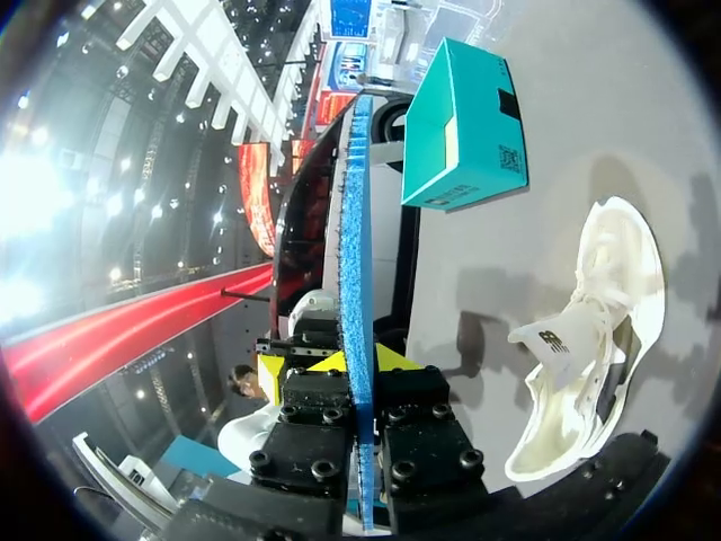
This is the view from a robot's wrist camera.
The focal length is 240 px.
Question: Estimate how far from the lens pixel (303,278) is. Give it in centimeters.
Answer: 265.0

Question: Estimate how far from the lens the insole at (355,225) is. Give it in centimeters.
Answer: 6.1

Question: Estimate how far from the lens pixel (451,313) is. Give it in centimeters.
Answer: 59.6

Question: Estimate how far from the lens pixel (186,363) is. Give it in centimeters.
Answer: 438.7

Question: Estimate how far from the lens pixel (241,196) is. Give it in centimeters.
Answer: 544.1

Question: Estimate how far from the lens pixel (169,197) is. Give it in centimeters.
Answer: 375.9

